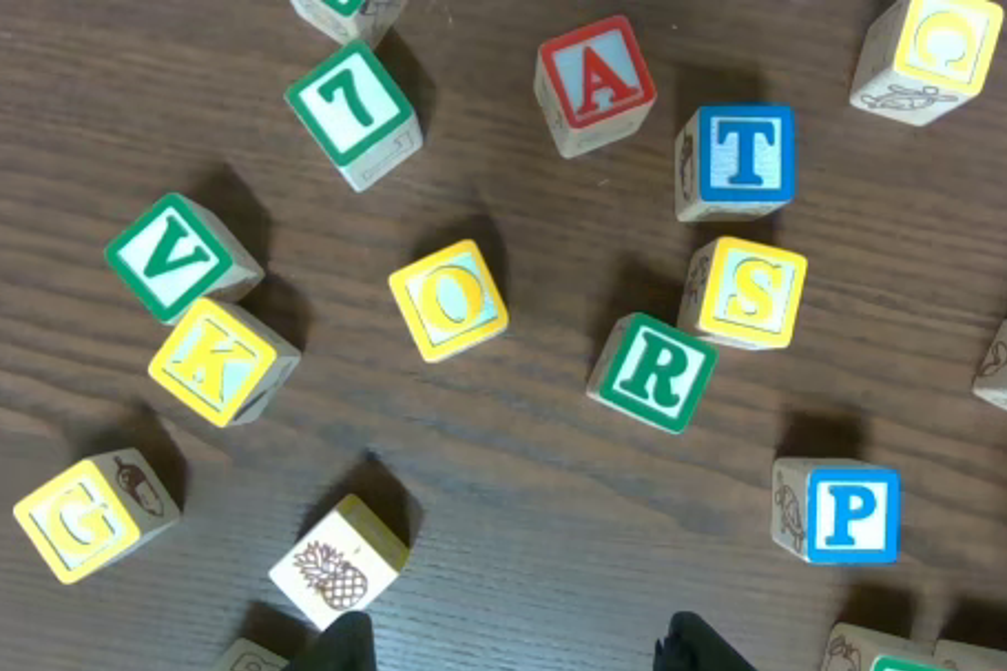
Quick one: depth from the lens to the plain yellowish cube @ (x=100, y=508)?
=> 22.1 centimetres
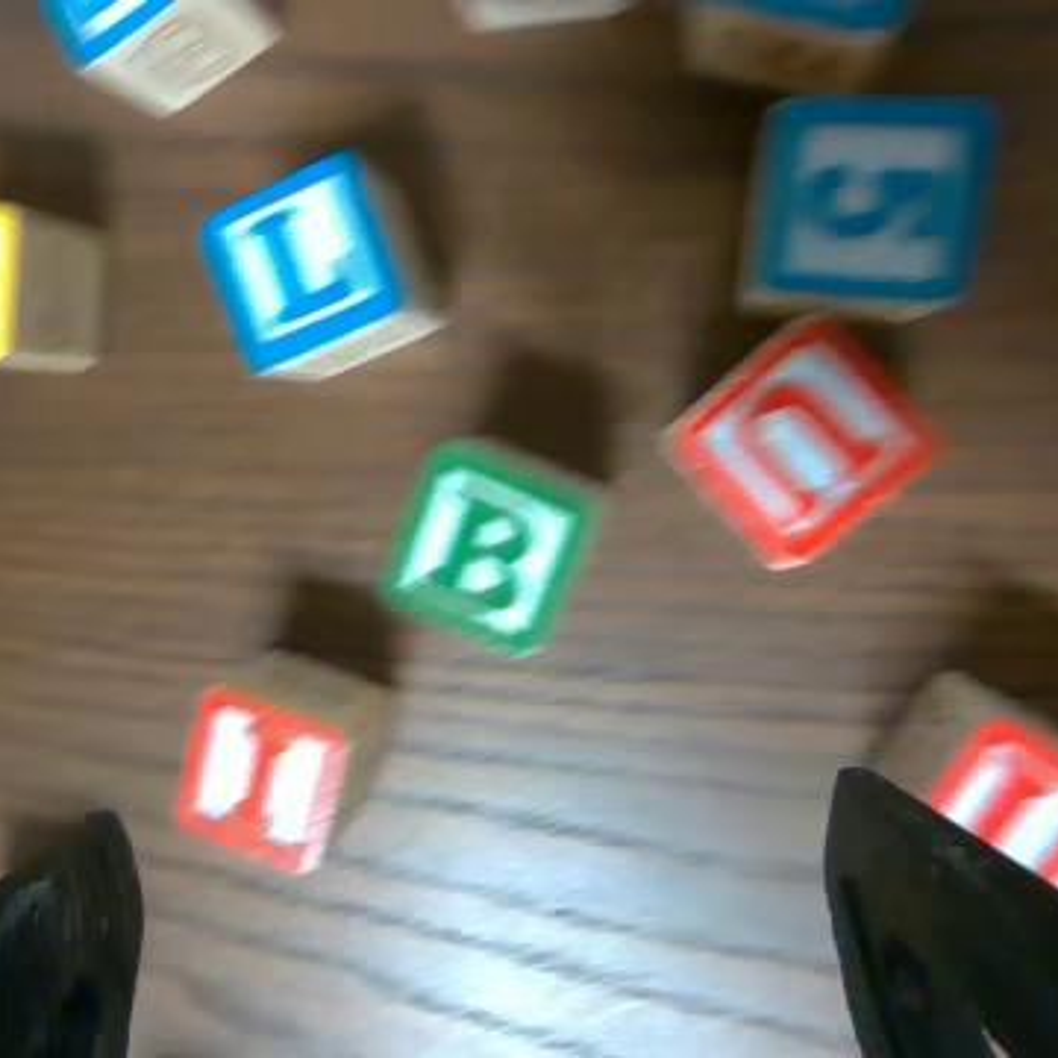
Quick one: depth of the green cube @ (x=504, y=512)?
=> 16.4 centimetres
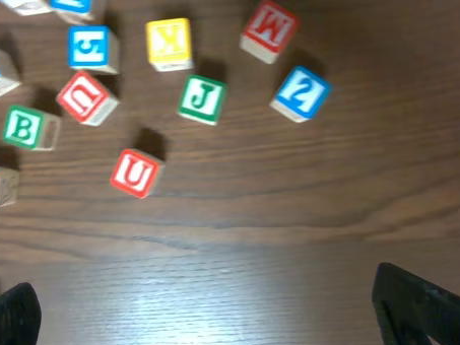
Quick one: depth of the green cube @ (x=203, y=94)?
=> 24.5 centimetres
